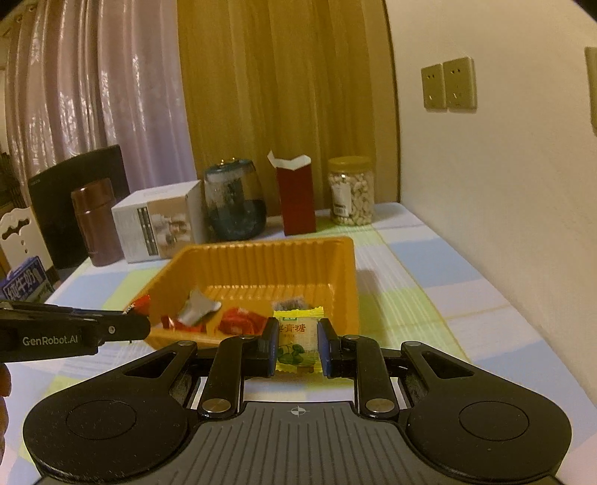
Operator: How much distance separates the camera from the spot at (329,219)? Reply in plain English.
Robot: Looking through the camera, the spot at (329,219) is about 64.2 cm away.
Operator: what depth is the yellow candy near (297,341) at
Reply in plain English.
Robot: The camera sees the yellow candy near (297,341) at a depth of 13.2 cm.
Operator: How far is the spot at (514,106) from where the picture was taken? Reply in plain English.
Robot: The spot at (514,106) appears at a camera distance of 23.6 cm.
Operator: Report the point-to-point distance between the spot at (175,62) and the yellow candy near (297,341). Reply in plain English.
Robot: Straight-line distance, the spot at (175,62) to the yellow candy near (297,341): 164.7 cm.
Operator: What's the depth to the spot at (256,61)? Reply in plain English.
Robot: The spot at (256,61) has a depth from the camera of 52.8 cm.
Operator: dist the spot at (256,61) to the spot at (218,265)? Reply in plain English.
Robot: Measured in 3D, the distance from the spot at (256,61) to the spot at (218,265) is 47.7 cm.
